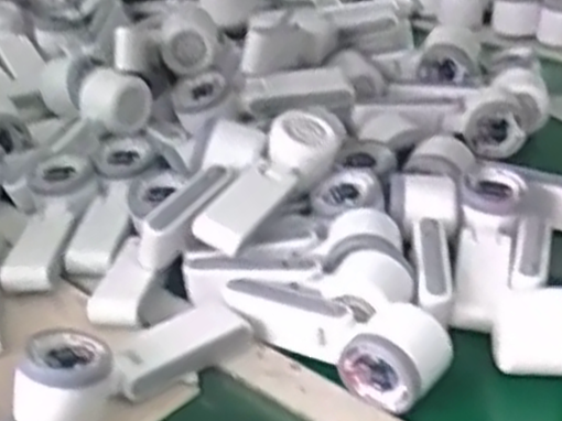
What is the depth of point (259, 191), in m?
0.669
